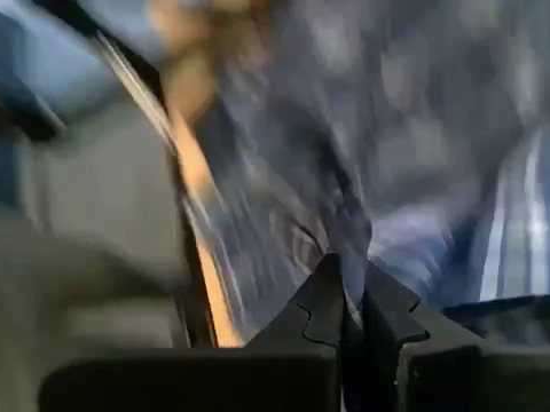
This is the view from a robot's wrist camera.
Compared with the spot at (x=148, y=87), is the spot at (x=170, y=295) farther from the camera? Nope
Compared with the spot at (x=303, y=339), is the spot at (x=323, y=184) farther from the camera? Yep
Compared with the spot at (x=166, y=85), is the spot at (x=218, y=161) farther from the camera? Nope
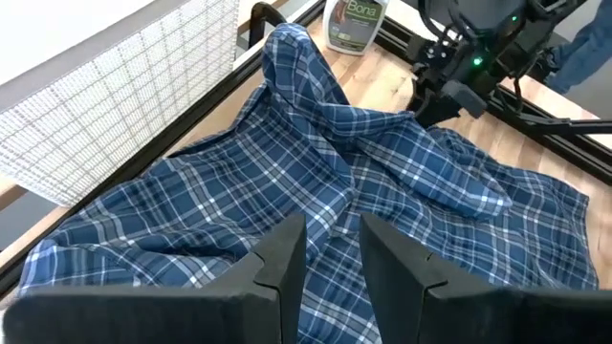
Compared with the spot at (x=380, y=290), is the spot at (x=49, y=53) farther from the camera? Yep
Compared with the spot at (x=551, y=146), is the spot at (x=79, y=131) farther from the camera? Nope
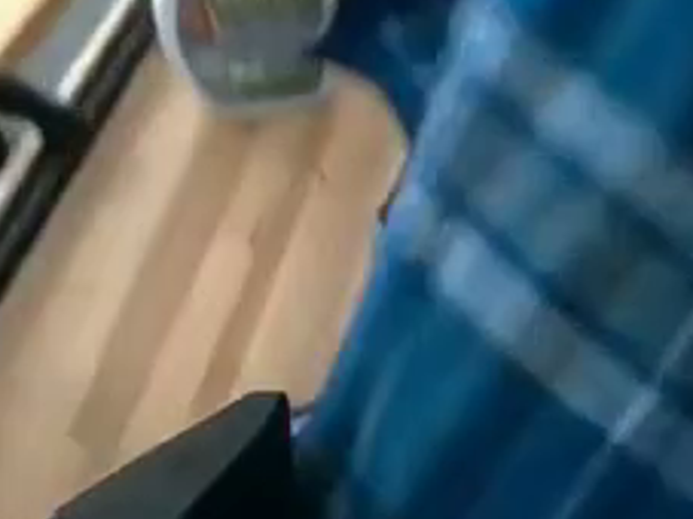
Compared with the spot at (x=319, y=508), is the spot at (x=294, y=196) farther from the camera? Yep
Compared with the spot at (x=53, y=151), is the spot at (x=477, y=425) farther from the camera? Nope
